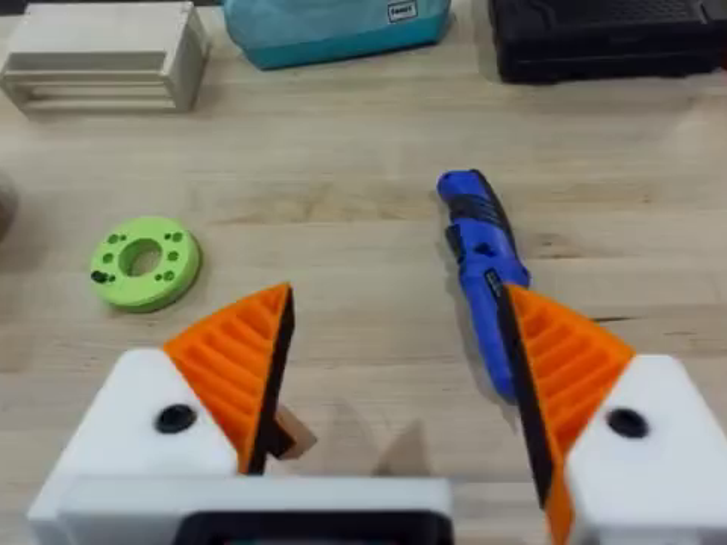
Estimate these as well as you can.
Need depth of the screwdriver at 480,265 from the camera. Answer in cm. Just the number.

42.9

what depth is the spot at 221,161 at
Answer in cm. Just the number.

55.4

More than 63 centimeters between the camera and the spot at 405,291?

nope

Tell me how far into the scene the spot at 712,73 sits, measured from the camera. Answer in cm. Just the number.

54.8

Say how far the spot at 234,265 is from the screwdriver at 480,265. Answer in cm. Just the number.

21.7

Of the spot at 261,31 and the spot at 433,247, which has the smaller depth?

spot at 433,247

